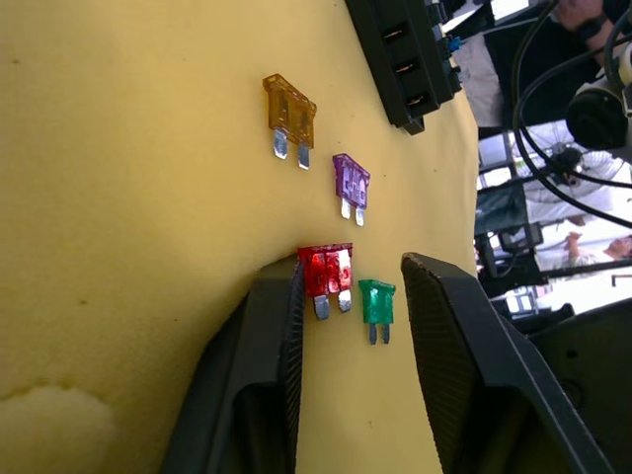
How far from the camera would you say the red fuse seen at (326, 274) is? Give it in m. 0.103 m
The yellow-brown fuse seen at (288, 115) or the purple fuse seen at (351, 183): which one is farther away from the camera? the purple fuse
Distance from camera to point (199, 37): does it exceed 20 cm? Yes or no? no
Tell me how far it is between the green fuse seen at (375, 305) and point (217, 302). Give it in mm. 64 mm
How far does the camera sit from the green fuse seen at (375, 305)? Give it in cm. 12.6 cm
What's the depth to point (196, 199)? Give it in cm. 7.7 cm
